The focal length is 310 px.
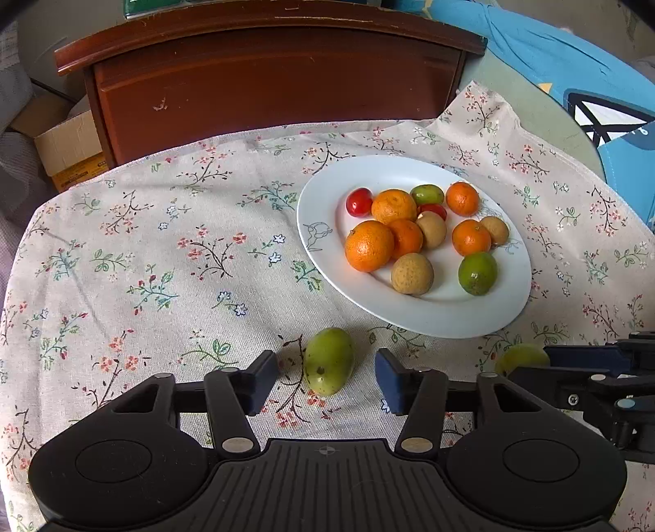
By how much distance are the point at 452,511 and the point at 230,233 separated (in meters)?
0.22

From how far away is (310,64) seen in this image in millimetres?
257

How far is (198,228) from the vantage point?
8.93 inches

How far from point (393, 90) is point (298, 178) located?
0.603 ft

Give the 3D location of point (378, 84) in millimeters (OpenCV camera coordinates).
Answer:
(59, -236, 307)

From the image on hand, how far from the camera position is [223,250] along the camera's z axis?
0.21 m

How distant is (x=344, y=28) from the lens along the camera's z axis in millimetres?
230

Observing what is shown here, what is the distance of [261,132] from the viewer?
0.980ft

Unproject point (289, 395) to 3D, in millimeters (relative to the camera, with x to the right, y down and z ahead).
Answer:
(-21, 62, 158)

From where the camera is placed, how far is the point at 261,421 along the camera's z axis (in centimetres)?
14.8

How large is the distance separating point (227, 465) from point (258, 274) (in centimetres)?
16.0

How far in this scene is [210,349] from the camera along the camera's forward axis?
168mm

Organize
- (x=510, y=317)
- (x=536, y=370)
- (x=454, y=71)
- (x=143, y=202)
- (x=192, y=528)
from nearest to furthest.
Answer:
(x=192, y=528) → (x=536, y=370) → (x=510, y=317) → (x=143, y=202) → (x=454, y=71)

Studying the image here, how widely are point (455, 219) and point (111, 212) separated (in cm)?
32.1

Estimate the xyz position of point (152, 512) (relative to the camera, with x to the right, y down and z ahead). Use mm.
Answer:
(-31, 40, 35)

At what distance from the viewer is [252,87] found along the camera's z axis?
0.842 feet

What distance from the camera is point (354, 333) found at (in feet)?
0.61

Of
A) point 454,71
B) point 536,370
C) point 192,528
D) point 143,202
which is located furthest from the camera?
point 454,71

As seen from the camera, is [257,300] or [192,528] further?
[257,300]

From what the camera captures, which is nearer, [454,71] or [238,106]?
[238,106]

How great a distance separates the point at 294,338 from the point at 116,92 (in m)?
0.28

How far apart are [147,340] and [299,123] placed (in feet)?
0.91
